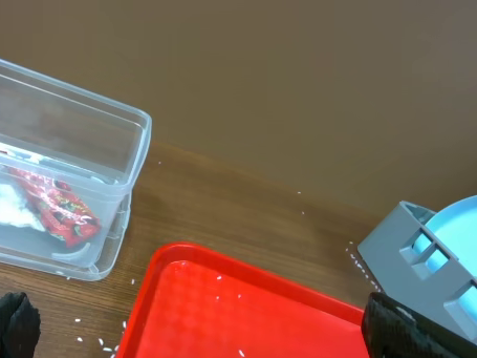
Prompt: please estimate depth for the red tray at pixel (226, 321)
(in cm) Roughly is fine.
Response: 32 cm

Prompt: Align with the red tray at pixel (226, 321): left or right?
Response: right

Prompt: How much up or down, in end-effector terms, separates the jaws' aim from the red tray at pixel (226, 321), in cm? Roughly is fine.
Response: down: 18 cm

